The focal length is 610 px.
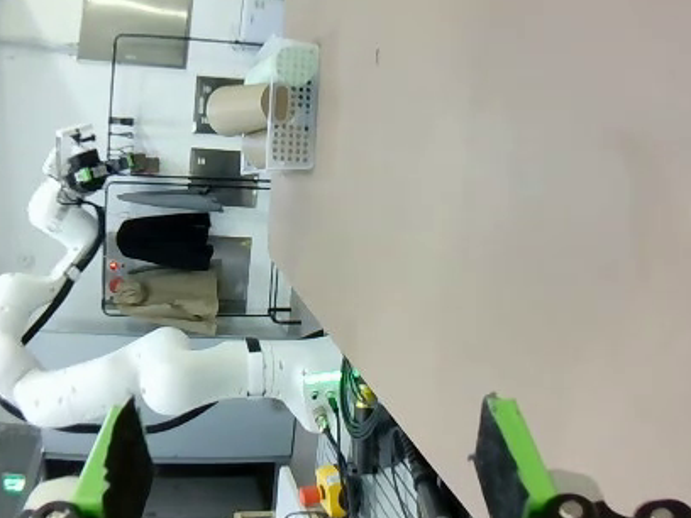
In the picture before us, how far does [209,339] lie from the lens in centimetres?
413.8

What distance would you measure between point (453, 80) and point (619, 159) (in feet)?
0.70

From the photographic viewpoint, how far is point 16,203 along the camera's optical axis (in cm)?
376.5

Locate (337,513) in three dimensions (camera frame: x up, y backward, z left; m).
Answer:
(-0.467, -1.064, 0.009)

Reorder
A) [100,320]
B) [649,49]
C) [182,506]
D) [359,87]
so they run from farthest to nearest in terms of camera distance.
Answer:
[182,506] > [100,320] > [359,87] > [649,49]

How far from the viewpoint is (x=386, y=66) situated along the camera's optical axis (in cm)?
62.5

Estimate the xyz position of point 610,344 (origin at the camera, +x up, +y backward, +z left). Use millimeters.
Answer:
(-47, -306, -141)

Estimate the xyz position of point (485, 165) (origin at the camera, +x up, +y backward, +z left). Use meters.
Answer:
(0.068, -0.439, -0.103)

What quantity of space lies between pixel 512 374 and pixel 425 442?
0.15m

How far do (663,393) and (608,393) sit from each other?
0.138 feet

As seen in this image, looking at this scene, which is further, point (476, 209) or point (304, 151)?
point (304, 151)

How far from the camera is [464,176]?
1.533 feet

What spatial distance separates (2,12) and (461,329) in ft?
13.66

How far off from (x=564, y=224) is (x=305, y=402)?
0.84 meters

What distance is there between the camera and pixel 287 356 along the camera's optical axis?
1.12 m

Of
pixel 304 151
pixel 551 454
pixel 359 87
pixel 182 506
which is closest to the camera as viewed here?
pixel 551 454

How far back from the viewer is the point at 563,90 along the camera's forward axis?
1.130 feet

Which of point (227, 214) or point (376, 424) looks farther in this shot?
point (227, 214)

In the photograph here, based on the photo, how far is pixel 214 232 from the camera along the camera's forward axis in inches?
169.44

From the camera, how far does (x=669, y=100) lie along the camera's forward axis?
261 millimetres

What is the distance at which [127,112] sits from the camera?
3.88 metres

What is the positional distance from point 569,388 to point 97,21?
4.13 metres
